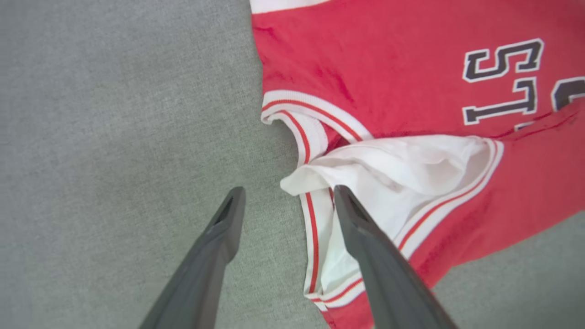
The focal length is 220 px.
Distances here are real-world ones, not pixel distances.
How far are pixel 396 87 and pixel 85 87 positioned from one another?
0.24 meters

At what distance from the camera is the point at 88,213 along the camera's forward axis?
16.7 centimetres

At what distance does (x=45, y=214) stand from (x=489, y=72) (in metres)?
0.37

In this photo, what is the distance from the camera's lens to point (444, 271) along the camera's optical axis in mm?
162

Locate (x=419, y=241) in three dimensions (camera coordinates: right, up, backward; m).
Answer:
(0.095, -0.062, -0.161)

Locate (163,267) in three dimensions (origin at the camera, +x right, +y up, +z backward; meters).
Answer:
(-0.097, -0.085, -0.166)

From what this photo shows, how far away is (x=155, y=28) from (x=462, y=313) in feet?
1.14

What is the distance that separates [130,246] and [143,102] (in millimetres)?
112

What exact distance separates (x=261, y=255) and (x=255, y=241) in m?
0.01

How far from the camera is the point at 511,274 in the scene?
17.4 centimetres

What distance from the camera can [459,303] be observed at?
6.88 inches

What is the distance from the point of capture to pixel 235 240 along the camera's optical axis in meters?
0.09

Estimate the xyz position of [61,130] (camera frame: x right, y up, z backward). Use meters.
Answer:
(-0.184, 0.021, -0.170)

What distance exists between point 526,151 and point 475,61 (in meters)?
0.08

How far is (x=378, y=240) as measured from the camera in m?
0.07

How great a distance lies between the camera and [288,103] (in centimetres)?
16.1

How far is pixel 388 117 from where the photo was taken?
164 millimetres

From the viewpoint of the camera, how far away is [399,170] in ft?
0.50
